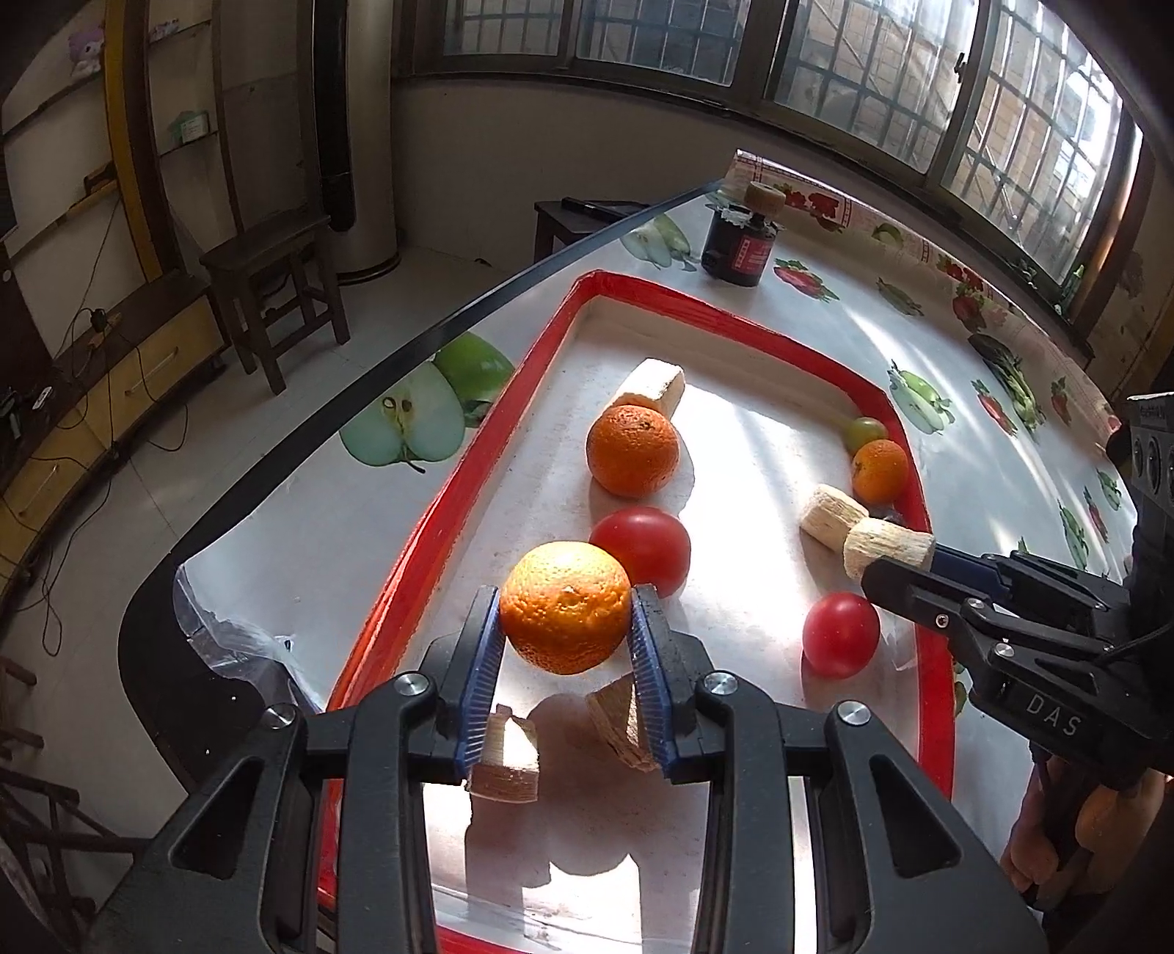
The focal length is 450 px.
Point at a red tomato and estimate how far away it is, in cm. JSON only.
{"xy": [643, 547], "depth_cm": 13.9}
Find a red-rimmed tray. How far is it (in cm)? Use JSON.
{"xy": [470, 470], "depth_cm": 14.7}
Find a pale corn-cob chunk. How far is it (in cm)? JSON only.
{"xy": [650, 386], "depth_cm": 18.4}
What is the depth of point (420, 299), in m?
1.579
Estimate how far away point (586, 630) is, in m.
0.104
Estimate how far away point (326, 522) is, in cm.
15.4
